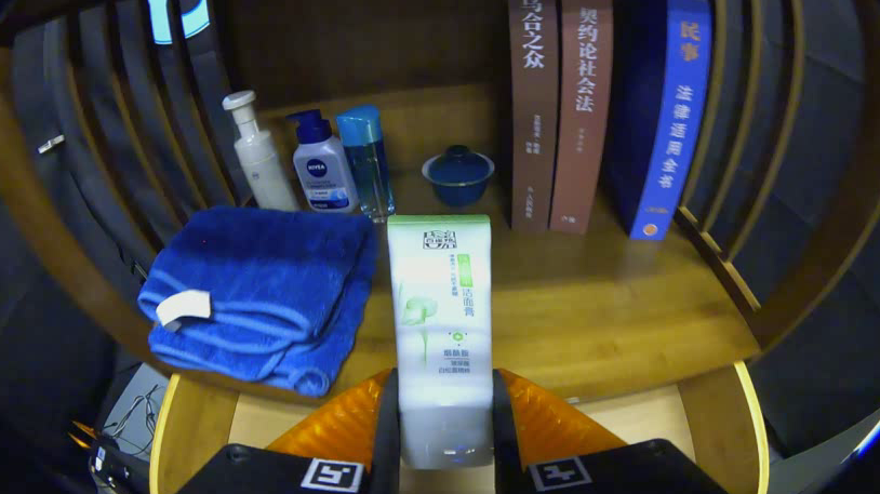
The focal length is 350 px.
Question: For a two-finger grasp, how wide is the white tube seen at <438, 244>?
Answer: Something like 3.4cm.

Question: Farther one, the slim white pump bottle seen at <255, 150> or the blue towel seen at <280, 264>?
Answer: The slim white pump bottle.

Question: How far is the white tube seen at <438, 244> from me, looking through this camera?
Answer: 12.6cm.

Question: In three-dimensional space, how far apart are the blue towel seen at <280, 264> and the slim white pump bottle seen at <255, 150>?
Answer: approx 16.1cm

